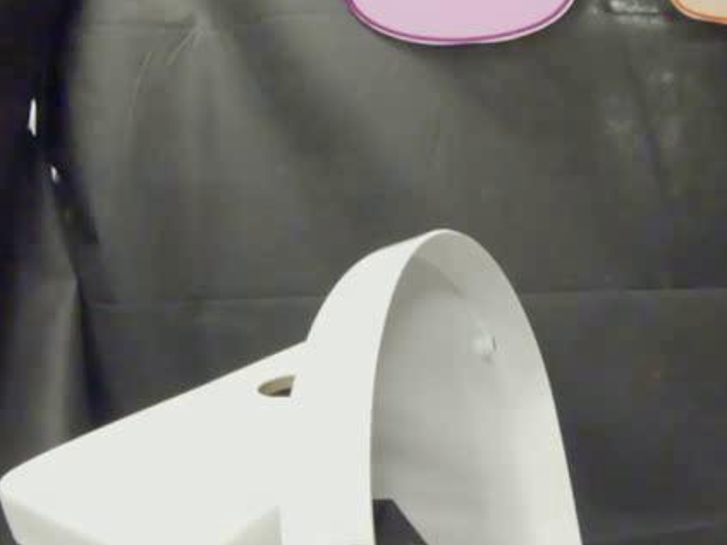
Estimate, in the real 3D scene, the distance from the spot at (201, 475) to the tank seen at (143, 502). -> I'd say 28 mm.
Estimate depth: the tank seen at (143, 502). -> About 163 mm.
What's the range from the camera to the spot at (645, 0)? -> It's roughly 519 mm from the lens.
Give the depth of the spot at (153, 11) relative to the camera. -> I'd say 589 mm.
Taking depth into account, what's the distance between the spot at (153, 11) and the spot at (126, 296)? -> It's about 398 mm.
Determine the distance from the spot at (549, 4) to the spot at (444, 124). -> Just about 208 mm.
